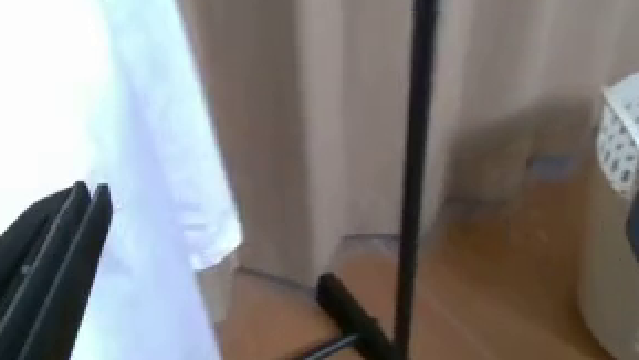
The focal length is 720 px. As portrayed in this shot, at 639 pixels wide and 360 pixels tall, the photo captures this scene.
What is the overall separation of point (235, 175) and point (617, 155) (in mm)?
494

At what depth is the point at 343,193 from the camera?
1.137 metres

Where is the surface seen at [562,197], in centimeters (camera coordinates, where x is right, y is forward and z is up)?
(44.3, 131.8, -3.2)

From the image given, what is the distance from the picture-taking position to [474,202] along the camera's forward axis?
128.3 centimetres

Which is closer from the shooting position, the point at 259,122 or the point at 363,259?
the point at 259,122

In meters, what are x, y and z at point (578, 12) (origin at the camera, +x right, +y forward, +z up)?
(0.404, 1.150, 0.261)

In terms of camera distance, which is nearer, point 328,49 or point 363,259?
point 328,49

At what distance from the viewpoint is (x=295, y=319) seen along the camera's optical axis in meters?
1.118

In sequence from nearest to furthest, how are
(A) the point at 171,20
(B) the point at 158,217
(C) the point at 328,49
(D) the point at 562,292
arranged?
(B) the point at 158,217
(A) the point at 171,20
(C) the point at 328,49
(D) the point at 562,292

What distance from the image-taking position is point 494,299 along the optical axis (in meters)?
1.134

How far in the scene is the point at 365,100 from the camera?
103.9 centimetres

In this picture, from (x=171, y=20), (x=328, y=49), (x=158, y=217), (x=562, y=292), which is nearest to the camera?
(x=158, y=217)

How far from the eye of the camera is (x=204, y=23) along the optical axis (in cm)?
85.3

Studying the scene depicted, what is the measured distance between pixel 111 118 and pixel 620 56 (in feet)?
3.624

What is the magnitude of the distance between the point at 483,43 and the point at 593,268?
361mm

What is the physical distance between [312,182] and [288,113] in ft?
0.396

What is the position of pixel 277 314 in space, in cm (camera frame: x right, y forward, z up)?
(-6.4, 112.7, -21.2)

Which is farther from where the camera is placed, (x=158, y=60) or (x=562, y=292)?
(x=562, y=292)

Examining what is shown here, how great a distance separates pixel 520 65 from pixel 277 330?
54.3 cm

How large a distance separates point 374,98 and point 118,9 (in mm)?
546

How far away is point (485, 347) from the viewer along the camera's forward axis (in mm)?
1060

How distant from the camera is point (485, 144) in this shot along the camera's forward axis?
1.201m

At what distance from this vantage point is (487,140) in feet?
3.919
